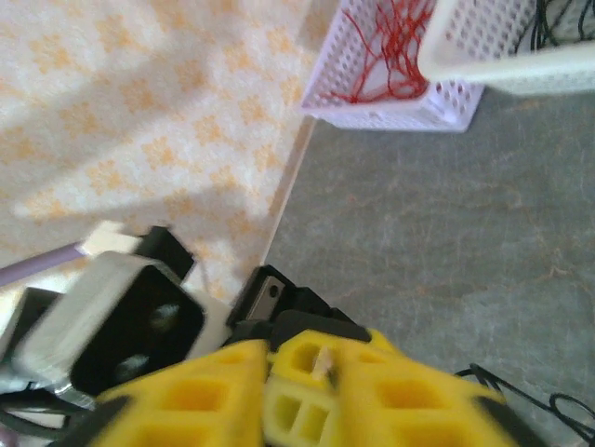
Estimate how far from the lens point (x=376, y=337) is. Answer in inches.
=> Looking through the camera, point (x=376, y=337) is about 5.0 in away.
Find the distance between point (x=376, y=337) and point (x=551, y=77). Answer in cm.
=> The straight-line distance between point (x=376, y=337) and point (x=551, y=77) is 27.5 cm.
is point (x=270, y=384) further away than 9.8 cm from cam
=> yes
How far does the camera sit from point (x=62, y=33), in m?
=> The range from the camera to point (x=62, y=33) is 0.521 m.
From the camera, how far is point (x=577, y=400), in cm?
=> Looking through the camera, point (x=577, y=400) is about 25.0 cm away.
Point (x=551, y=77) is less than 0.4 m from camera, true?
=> yes
